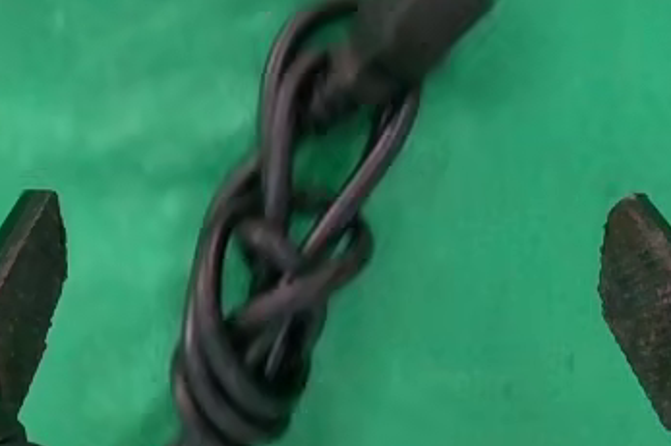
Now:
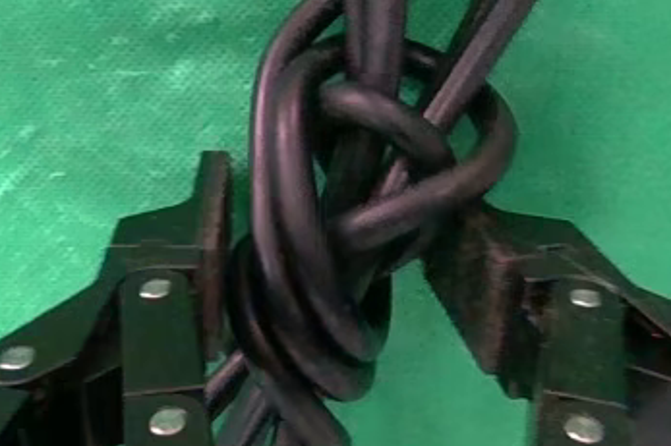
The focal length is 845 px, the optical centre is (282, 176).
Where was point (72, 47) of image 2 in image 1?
[89, 190]
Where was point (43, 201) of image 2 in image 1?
[74, 306]
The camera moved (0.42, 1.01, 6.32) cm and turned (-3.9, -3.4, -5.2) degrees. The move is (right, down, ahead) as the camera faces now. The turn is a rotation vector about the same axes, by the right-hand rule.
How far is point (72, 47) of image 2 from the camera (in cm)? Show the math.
Match in image 1: (89, 190)
Lens distortion: small
With the camera's turn undone = (89, 190) rotated by (3.9, 3.4, 5.2) degrees = (143, 118)
Disparity in x = 143 - 72 = 71 px
Pixels from centre = 143 - 282 = -139 px
Depth = (focal length · move right - pixels from centre · move ahead) / disparity = (845 · 0.42 - (-139) · 6.32) / 71 = (354.9 - (-878.48)) / 71 = 1233.38 / 71 = 17.4 cm
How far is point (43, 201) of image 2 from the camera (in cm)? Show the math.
Match in image 1: (74, 306)
Lens distortion: small
With the camera's turn undone = (74, 306) rotated by (3.9, 3.4, 5.2) degrees = (120, 230)
Disparity in x = 120 - 43 = 77 px
Pixels from centre = 120 - 282 = -162 px
Depth = (focal length · move right - pixels from centre · move ahead) / disparity = (845 · 0.42 - (-162) · 6.32) / 77 = (354.9 - (-1023.84)) / 77 = 1378.74 / 77 = 17.9 cm
